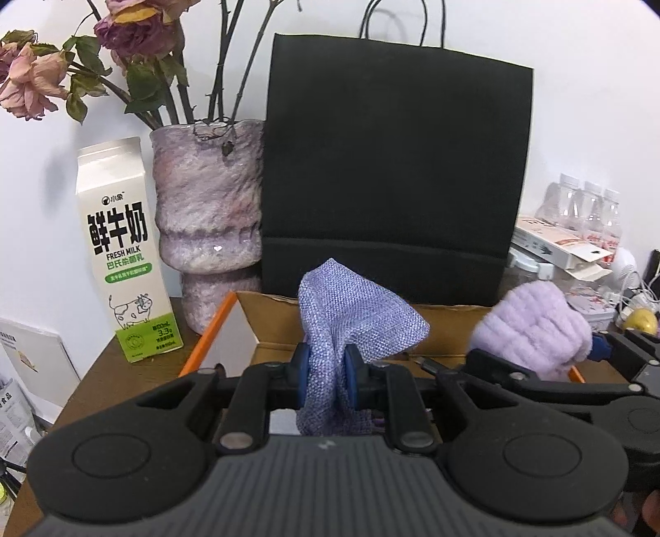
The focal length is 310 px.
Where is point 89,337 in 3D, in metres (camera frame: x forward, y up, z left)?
(0.498, -0.131, 0.503)

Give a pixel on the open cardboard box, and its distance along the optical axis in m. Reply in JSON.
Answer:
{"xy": [264, 326], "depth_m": 0.321}

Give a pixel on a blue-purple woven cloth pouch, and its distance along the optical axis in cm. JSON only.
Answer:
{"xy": [355, 320], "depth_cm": 16.4}

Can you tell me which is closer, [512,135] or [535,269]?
[512,135]

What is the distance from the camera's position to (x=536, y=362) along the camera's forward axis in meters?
0.125

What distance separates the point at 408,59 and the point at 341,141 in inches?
4.00

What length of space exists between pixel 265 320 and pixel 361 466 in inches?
10.82

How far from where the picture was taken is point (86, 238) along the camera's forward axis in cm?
21.7

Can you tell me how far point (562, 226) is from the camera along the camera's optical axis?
1.152 feet

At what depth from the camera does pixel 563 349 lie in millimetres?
124

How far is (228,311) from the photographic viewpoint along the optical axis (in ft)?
0.922

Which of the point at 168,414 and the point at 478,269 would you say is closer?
the point at 168,414

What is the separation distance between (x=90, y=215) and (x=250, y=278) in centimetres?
17.8

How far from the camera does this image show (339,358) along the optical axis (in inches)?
5.61

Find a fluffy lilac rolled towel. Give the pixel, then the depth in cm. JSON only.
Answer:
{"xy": [536, 329], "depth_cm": 13.7}

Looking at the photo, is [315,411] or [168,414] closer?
[168,414]

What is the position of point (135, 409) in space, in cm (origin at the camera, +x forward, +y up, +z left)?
(6.2, -3.4, 4.9)

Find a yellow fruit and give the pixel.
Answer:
(642, 320)

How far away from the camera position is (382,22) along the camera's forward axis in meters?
0.277

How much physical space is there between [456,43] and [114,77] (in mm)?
411

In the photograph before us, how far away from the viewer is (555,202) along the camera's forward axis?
0.363m

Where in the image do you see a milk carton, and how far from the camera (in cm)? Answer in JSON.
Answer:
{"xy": [124, 252], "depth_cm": 24.4}
